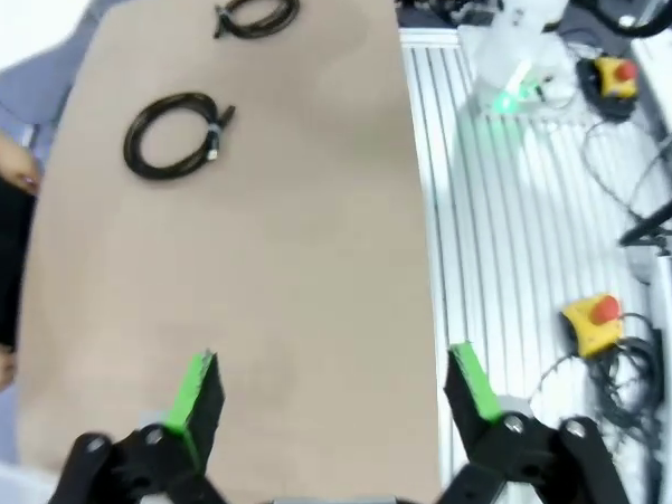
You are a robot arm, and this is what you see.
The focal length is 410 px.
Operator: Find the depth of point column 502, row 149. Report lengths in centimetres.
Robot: About 66.6cm.
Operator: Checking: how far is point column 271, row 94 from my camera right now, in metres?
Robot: About 0.554m.
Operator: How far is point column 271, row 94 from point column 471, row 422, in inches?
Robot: About 21.4in.
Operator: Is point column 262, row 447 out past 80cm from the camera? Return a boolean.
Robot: False
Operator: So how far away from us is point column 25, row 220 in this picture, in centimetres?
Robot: About 60.4cm.
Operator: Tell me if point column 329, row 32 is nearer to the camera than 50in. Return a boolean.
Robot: True
